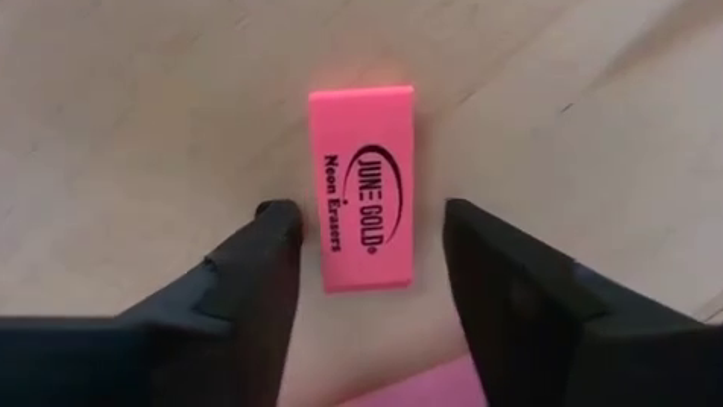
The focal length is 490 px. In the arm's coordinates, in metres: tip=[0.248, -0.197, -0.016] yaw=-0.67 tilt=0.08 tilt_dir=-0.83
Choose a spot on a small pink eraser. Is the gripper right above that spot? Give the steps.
Small pink eraser: pixel (360, 119)
Spot straight below the gripper: (381, 223)
Gap right in the image ≈ -0.005 m
Gap up in the image ≈ 0.026 m
Image right, in the arm's axes = (cos(yaw), sin(yaw)) = (cos(-0.67), sin(-0.67)) = (0.784, -0.621)
Image up, in the arm's axes = (-sin(yaw), cos(yaw)) = (0.621, 0.784)
Move = gap right × image right + gap up × image up = -0.005 × (0.784, -0.621) + 0.026 × (0.621, 0.784) = (0.012, 0.023) m
New position = tip + move = (0.248, -0.197) + (0.012, 0.023) = (0.260, -0.174) m
Distance to move = √(0.012² + 0.023²) = 0.026 m
Lined up (within 0.02 m)? 0.026 ≥ 0.02, so no
